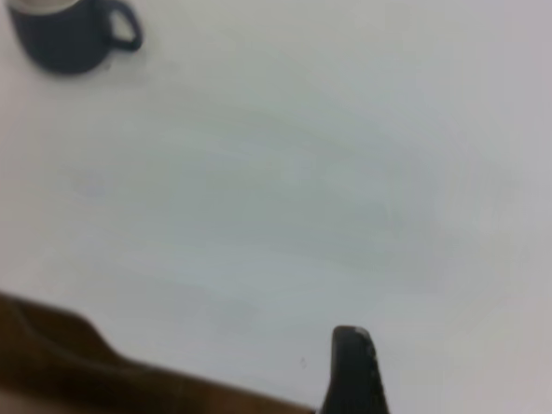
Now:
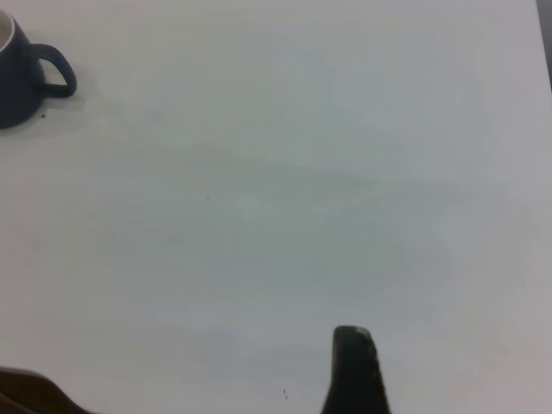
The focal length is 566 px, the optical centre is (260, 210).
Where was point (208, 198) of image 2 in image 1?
[256, 168]
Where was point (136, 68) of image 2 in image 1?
[201, 30]
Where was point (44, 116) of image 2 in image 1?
[109, 67]
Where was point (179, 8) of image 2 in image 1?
out of view
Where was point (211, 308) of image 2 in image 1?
[246, 274]
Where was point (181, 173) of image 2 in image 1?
[233, 140]
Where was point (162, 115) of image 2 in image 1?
[221, 80]
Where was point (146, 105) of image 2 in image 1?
[207, 69]
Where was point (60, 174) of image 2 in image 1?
[118, 126]
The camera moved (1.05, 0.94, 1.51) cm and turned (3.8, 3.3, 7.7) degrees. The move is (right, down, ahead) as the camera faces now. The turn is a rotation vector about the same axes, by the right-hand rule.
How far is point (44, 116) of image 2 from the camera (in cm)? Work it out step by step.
Same point in image 1: (109, 67)
Lens distortion: small
With the camera's turn undone = (109, 67) rotated by (-3.8, -3.3, -7.7) degrees = (60, 128)
Parallax in x = 60 - 44 = 16 px
Pixels from centre = 60 - 260 = -200 px
Depth = (focal length * move right - pixels from centre * move ahead) / parallax = (566 * 1.05 - (-200) * 1.51) / 16 = (594.3 - (-302)) / 16 = 896.3 / 16 = 56.0 cm
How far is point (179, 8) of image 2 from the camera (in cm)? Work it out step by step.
Same point in image 1: out of view, so can't triangulate
Estimated depth ≈ 64.8 cm
